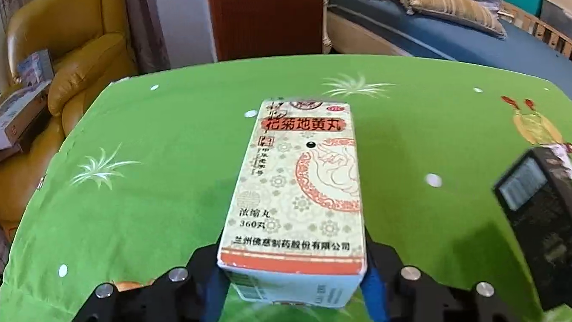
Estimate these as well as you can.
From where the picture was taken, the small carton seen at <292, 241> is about 8.8 cm away.
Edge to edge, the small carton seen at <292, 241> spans 5.0 cm.
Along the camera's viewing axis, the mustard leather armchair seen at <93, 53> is 67.8 cm out.
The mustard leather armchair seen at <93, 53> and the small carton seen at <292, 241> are 102.1 cm apart.
